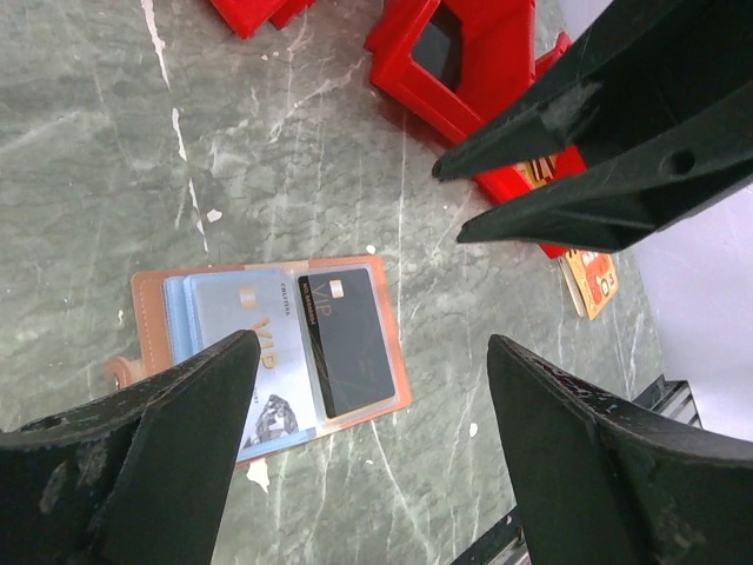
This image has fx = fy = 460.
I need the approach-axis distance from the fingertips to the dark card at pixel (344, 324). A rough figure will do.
The axial distance from the jaws to the dark card at pixel (344, 324) is 8 cm.
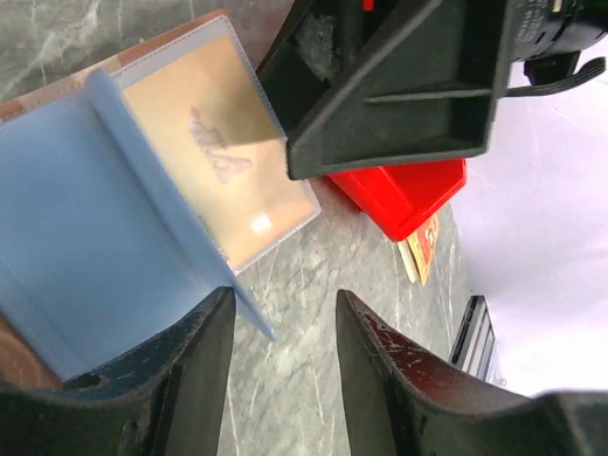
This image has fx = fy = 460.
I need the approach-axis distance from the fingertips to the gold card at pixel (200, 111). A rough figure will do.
The axial distance from the jaws to the gold card at pixel (200, 111) is 8 cm.
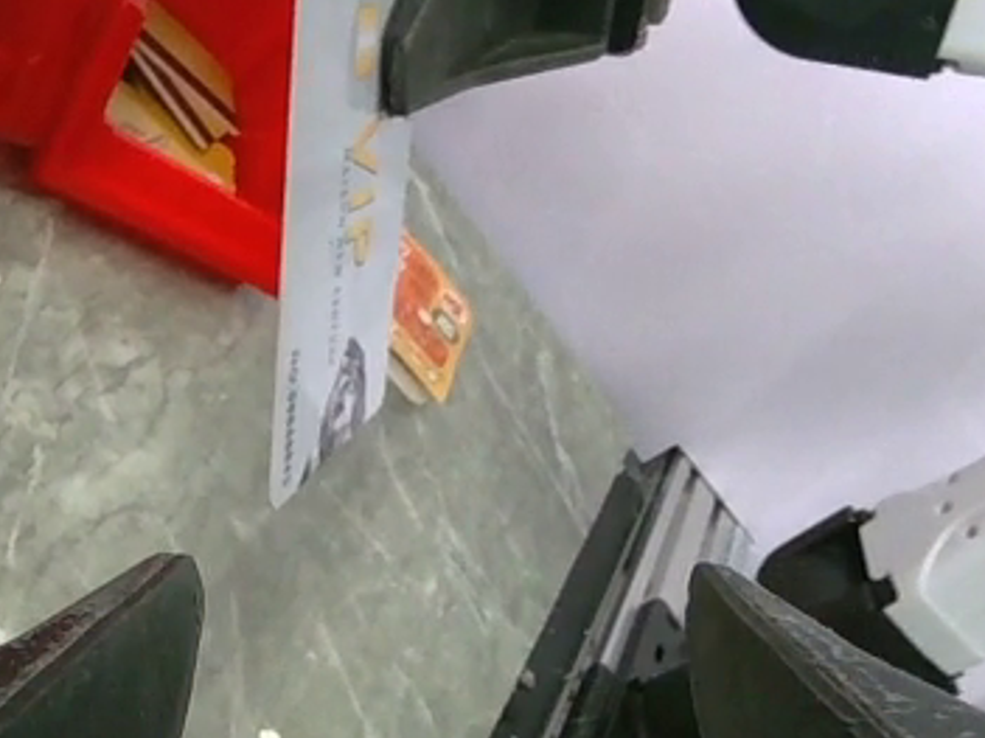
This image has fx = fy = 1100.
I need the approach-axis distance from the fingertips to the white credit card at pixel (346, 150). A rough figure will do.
The axial distance from the jaws to the white credit card at pixel (346, 150) is 7 cm.
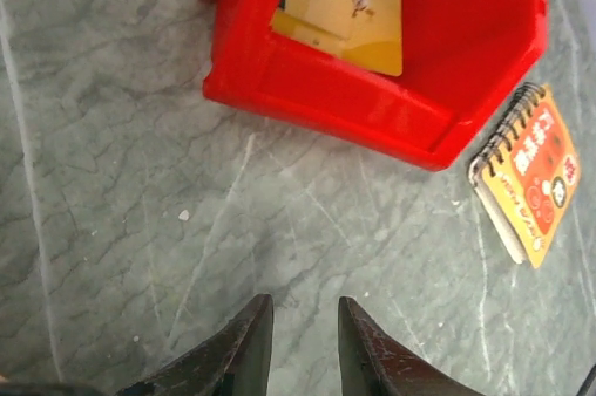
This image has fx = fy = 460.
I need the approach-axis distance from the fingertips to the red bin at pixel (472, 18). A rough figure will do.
The axial distance from the jaws to the red bin at pixel (472, 18) is 13 cm.
